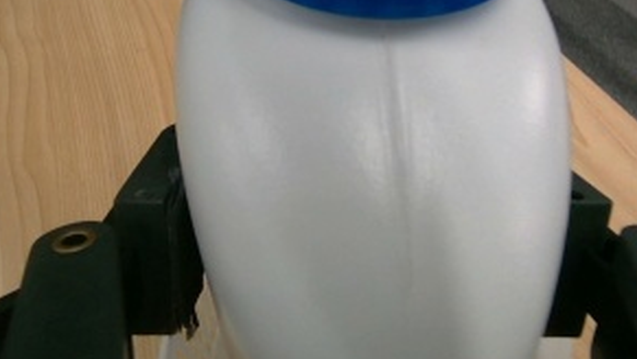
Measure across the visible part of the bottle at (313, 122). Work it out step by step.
Real span ≈ 5.6 cm
Opposite edges: (176, 122), (568, 122)
Apparent span = 568 - 176 = 392 px
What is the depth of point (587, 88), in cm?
32.9
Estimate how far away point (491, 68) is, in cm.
6.3
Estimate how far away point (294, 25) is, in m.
0.063
